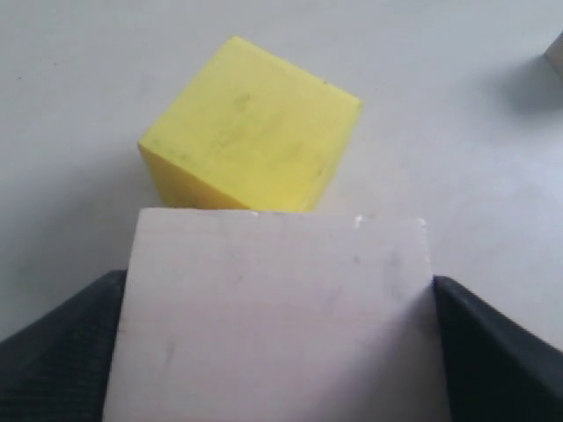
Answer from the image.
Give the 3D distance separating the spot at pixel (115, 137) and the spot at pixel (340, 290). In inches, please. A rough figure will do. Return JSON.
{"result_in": 6}
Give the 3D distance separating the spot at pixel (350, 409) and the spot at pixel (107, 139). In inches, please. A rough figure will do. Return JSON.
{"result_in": 6}
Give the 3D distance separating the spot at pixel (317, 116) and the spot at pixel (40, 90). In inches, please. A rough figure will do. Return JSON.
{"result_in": 6}
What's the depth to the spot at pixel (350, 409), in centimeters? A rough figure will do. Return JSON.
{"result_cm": 9}
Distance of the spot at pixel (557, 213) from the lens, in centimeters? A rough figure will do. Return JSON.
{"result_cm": 20}
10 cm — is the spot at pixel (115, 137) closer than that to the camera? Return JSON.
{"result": false}
